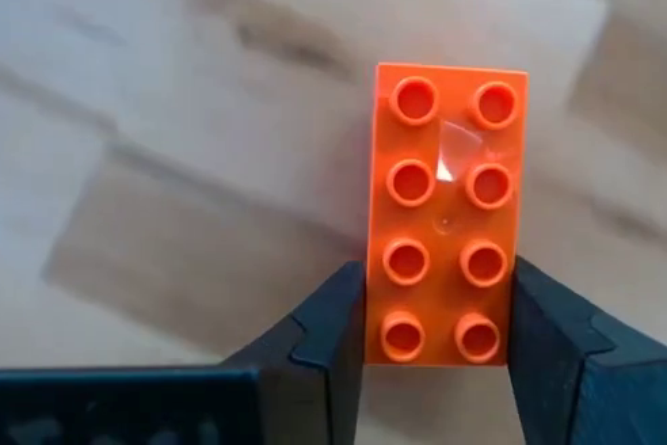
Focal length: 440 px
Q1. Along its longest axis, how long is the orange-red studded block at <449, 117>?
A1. 5.9 cm

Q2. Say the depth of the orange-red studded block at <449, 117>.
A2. 8.7 cm

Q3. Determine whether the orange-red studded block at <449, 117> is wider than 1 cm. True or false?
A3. true

